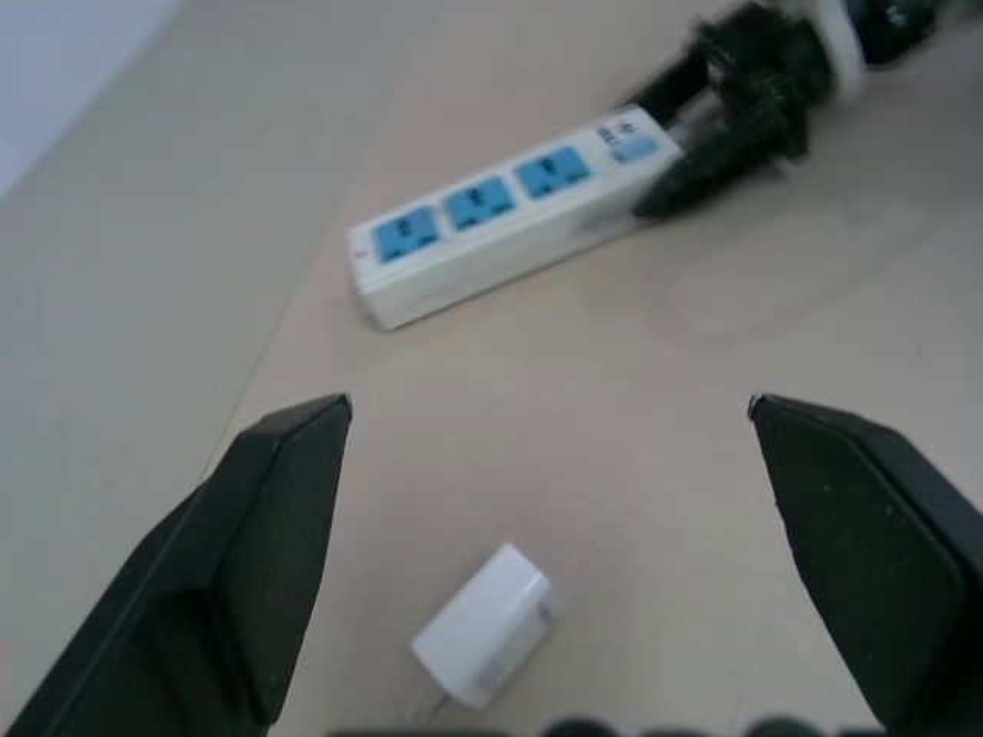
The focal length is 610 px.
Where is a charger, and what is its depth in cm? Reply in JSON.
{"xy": [479, 647], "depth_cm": 18.9}
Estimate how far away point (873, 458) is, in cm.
7.1
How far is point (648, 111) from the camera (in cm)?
32.1
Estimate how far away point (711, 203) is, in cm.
30.3
